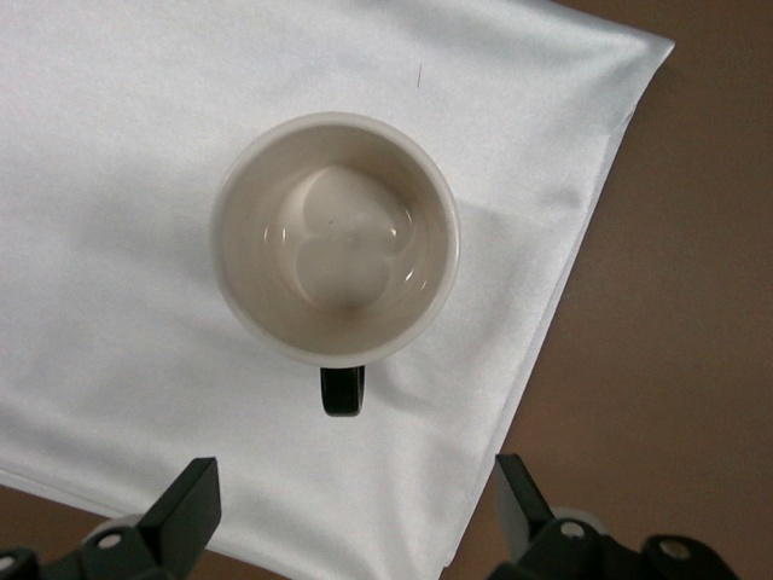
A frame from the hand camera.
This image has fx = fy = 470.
(1) The gripper needs to line up with the white mug near column 335, row 237; what side-to-side move does that take in centimetres?
Solution: 1.8 left
(2) What's the range from the camera to the white mug near column 335, row 237 in centimetres? Digits only.
Solution: 25.8
(3) Up-down offset from the TCP line to the white mug near column 335, row 237, per the wrist camera in centimetres?
Solution: 7.8 up
